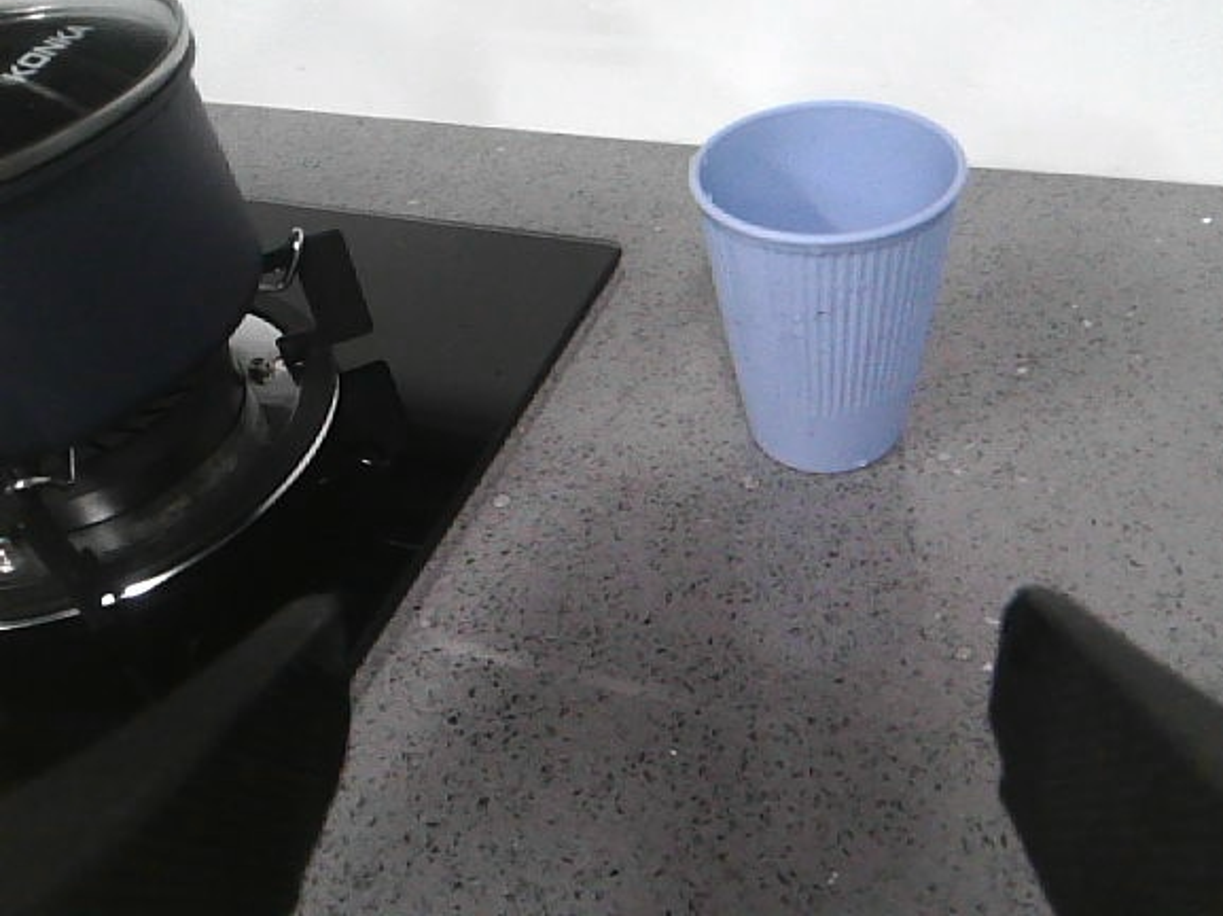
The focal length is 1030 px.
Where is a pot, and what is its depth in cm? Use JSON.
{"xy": [130, 247], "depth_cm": 29.8}
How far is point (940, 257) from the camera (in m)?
0.31
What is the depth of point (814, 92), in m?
0.52
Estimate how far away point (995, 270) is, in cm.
44.5
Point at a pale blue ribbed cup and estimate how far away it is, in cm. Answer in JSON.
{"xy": [827, 196], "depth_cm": 35.6}
